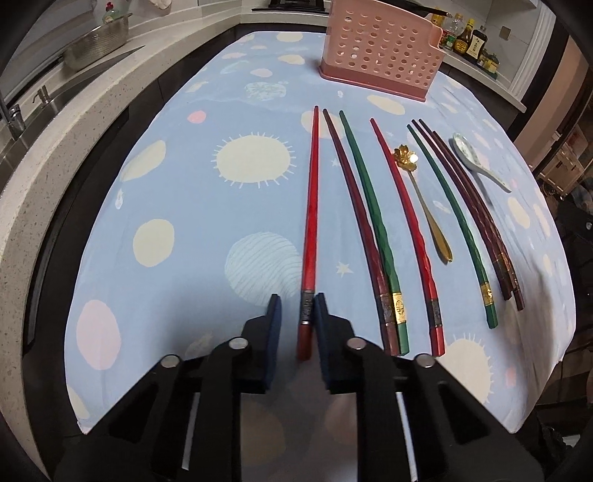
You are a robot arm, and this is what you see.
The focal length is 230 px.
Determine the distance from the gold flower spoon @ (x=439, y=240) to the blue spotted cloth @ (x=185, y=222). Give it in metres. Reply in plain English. Approximately 0.189 m.
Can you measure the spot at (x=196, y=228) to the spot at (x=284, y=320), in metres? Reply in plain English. Looks like 0.082 m.
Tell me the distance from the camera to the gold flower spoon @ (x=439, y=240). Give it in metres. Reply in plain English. Maybe 0.154 m.
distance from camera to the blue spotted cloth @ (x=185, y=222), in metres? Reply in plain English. Estimated at 0.143 m.
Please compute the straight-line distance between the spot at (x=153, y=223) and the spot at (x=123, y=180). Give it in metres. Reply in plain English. Roughly 0.066 m.
